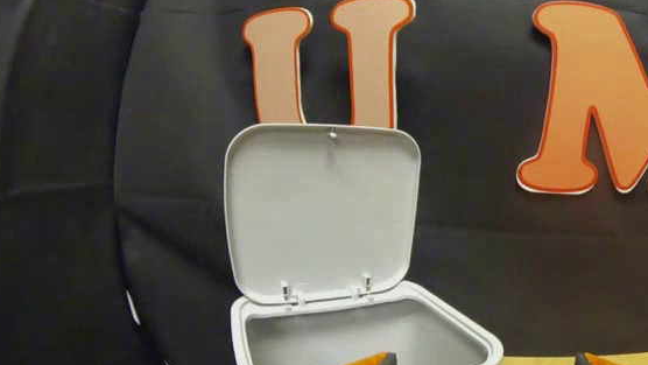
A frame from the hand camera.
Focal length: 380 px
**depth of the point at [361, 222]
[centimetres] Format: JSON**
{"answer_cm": 41.2}

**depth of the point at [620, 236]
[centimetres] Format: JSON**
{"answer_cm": 43.3}

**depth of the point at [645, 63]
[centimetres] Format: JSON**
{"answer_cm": 36.3}

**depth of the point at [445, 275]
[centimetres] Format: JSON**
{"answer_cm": 56.8}

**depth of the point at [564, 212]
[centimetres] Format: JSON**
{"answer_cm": 46.4}

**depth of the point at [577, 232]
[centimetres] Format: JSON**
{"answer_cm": 46.2}

